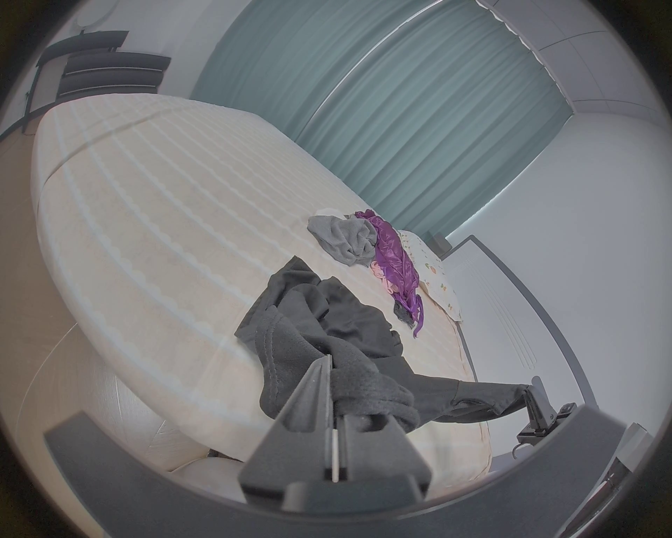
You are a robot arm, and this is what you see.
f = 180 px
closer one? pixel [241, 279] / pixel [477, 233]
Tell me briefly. The nearer one is pixel [241, 279].
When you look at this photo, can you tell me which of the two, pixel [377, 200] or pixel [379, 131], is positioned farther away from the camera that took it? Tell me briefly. My answer is pixel [377, 200].
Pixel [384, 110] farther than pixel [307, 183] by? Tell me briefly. That's about 41.4 centimetres.
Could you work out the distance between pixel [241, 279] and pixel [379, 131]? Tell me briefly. Looks like 163.2 centimetres.
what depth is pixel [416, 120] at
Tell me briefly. The depth is 115.8 centimetres.
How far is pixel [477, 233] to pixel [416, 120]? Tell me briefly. Estimated: 106.7 centimetres.
